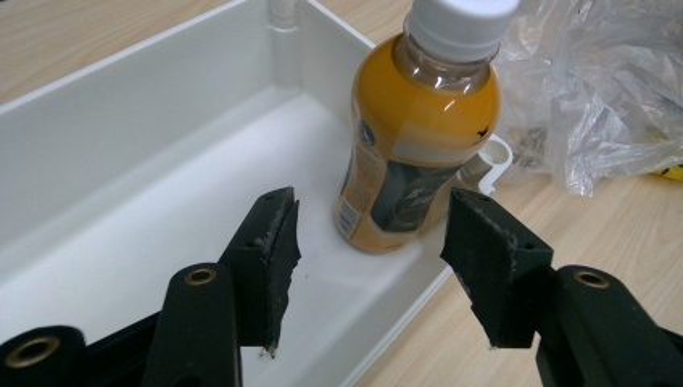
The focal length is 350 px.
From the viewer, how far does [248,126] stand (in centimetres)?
27.6

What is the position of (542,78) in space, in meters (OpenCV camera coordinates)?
(0.133, -0.077, 0.230)

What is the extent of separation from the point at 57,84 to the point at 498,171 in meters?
0.233

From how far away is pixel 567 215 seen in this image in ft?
0.864

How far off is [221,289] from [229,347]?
14 mm

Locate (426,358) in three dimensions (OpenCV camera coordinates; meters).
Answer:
(0.051, 0.099, 0.210)

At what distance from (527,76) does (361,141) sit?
0.525 feet

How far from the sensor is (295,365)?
203 millimetres

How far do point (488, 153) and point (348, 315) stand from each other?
12.6 centimetres

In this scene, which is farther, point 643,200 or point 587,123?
point 643,200

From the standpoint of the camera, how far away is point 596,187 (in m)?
0.277

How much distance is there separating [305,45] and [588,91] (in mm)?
205

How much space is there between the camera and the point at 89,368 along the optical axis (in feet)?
0.186

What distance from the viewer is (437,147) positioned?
127 mm

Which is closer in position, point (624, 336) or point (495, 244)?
point (624, 336)

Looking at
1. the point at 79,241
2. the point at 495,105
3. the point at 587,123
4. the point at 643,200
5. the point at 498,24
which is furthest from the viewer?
the point at 643,200

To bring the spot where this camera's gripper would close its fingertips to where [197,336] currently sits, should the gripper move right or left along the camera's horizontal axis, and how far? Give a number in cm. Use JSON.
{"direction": "left", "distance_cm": 3.2}

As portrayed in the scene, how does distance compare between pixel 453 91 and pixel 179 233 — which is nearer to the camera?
pixel 453 91

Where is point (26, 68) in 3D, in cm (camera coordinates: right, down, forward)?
(-25.9, -10.3, 28.6)

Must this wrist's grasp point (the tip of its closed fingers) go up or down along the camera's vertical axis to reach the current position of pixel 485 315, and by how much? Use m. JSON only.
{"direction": "down", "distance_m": 0.021}

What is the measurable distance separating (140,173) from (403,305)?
0.655ft

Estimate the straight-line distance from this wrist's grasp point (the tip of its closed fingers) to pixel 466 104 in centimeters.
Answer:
5.2

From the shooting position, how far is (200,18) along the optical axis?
0.697 ft

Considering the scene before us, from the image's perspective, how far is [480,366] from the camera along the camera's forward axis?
0.210 m

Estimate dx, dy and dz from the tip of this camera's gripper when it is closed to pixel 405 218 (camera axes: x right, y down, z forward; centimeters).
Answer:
(2.4, 0.6, 7.5)

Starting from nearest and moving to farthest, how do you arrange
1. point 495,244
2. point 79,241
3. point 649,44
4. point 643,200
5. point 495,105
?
point 495,244, point 495,105, point 79,241, point 643,200, point 649,44

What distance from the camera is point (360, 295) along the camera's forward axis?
8.79 inches
